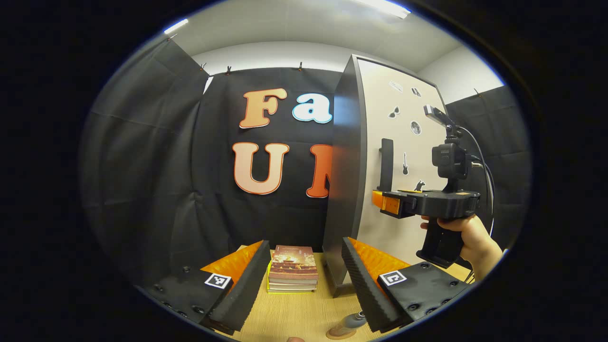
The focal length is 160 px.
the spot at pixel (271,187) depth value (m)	0.752
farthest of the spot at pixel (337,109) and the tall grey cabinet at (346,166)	spot at pixel (337,109)
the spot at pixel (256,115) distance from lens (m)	0.775
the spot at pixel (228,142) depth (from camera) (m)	0.772
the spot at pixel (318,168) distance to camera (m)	0.736
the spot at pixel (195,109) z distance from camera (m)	0.729
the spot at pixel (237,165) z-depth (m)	0.761
